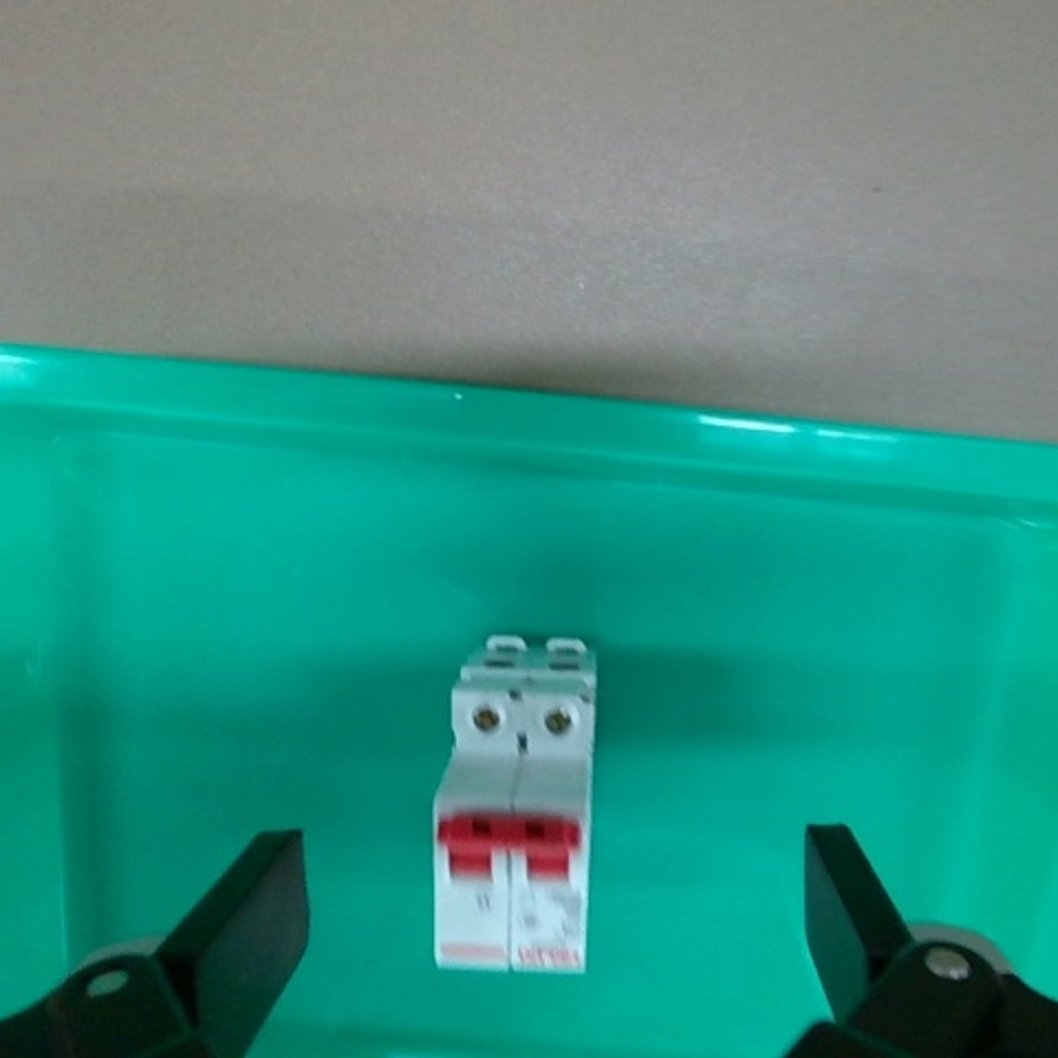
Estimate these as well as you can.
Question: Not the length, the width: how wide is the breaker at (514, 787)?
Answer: Looks like 3.5 centimetres.

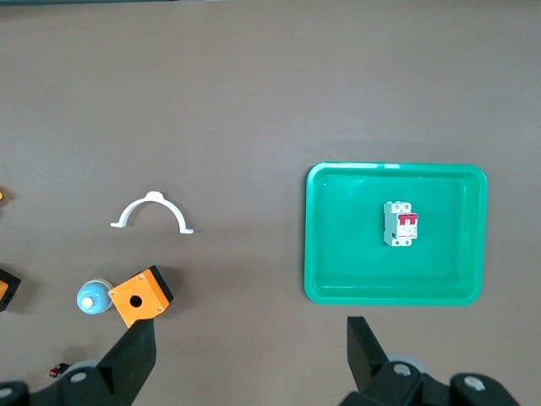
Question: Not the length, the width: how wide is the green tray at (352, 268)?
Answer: Looks like 33.3 centimetres.

